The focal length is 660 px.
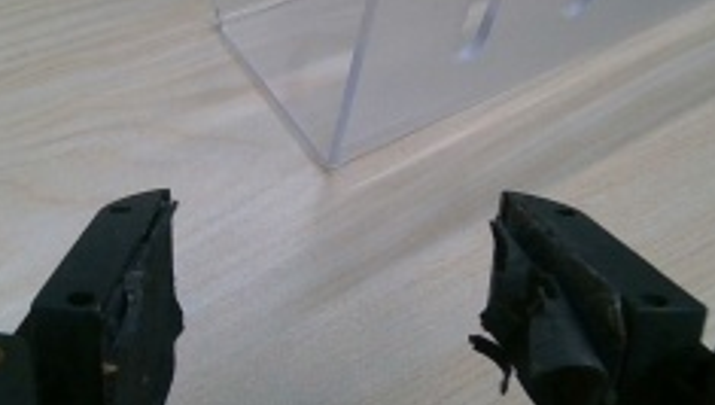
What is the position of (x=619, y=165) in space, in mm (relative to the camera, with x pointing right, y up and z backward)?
(77, 11, -207)

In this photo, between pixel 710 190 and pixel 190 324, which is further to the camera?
pixel 710 190

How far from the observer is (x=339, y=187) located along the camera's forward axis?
183 millimetres

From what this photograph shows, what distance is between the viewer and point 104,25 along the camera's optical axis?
201mm

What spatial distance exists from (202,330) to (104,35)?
0.104 m

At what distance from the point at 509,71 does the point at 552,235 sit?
117 mm

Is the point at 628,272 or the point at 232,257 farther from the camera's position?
the point at 232,257

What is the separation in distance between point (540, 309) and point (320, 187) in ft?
0.325

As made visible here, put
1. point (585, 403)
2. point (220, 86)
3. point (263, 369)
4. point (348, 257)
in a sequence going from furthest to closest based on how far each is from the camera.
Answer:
point (220, 86) → point (348, 257) → point (263, 369) → point (585, 403)

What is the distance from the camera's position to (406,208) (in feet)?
0.601

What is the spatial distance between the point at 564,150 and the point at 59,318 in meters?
0.171

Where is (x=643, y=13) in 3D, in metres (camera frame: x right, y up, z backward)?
(0.092, 0.061, -0.226)

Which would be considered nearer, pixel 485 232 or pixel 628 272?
pixel 628 272

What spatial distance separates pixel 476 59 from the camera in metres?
0.179

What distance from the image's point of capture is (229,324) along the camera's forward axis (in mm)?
154

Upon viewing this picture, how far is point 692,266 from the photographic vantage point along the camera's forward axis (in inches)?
7.53

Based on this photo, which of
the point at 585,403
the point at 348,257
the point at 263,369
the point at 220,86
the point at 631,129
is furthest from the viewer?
the point at 631,129

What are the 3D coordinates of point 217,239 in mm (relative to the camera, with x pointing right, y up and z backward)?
(-36, -9, -166)

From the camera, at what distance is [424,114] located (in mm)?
190

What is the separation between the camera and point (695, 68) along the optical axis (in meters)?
0.240

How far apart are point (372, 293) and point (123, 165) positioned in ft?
0.246

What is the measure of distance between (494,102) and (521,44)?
1.05 inches

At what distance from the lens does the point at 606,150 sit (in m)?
0.210
